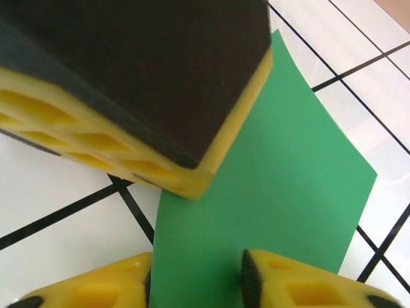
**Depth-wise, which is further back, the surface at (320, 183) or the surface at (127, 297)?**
the surface at (320, 183)

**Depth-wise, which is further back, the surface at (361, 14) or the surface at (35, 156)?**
the surface at (361, 14)

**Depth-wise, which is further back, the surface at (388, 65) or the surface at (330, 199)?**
the surface at (388, 65)

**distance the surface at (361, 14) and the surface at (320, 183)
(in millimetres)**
272 mm

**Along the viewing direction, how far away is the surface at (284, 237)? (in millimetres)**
126 mm

